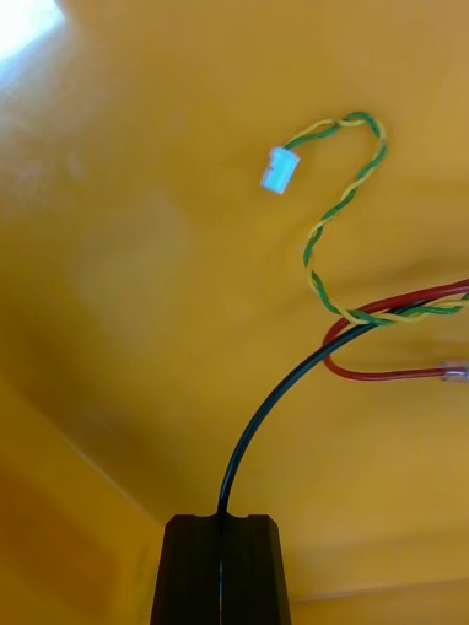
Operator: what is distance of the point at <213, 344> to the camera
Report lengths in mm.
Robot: 138
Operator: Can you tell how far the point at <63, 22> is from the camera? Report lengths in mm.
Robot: 92
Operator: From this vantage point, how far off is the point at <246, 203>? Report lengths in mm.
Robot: 111
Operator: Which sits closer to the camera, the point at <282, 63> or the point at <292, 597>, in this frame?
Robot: point at <282, 63>
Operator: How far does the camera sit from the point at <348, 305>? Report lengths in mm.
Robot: 124
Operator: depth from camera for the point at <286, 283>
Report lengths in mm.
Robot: 123
